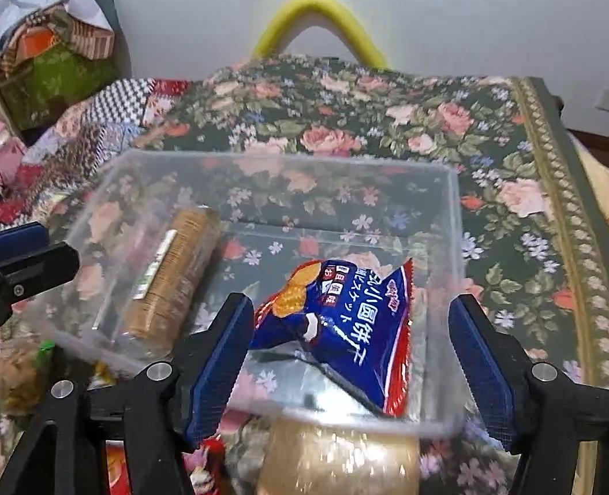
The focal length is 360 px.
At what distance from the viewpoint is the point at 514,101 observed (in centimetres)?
39.2

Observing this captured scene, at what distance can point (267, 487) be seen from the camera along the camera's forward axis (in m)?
0.144

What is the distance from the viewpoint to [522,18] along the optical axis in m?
0.909

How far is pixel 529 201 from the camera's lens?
0.281 meters

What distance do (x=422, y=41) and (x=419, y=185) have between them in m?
1.182

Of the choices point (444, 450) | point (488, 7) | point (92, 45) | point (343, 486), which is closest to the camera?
point (343, 486)

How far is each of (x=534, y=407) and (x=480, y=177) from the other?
30.4cm

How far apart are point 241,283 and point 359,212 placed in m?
0.103

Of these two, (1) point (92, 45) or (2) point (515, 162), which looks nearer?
(2) point (515, 162)

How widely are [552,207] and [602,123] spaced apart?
1.472 meters

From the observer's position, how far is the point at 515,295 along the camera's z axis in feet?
0.737

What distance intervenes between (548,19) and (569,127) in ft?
1.730

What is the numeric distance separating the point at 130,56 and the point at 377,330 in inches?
67.35

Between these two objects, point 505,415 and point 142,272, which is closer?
point 505,415

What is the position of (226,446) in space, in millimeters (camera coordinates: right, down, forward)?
(-50, 121, 190)

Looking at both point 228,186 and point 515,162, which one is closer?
point 228,186

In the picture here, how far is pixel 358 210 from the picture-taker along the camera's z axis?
262 mm

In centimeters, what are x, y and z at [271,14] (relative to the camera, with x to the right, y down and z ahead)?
(-14.9, -86.1, 113.2)

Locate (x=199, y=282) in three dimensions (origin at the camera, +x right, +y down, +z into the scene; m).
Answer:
(-0.081, 0.028, 0.266)

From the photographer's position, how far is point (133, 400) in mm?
69

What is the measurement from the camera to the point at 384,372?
0.554ft

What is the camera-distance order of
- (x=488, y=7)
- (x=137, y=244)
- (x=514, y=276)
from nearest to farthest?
(x=514, y=276), (x=137, y=244), (x=488, y=7)

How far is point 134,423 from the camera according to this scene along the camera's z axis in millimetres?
63
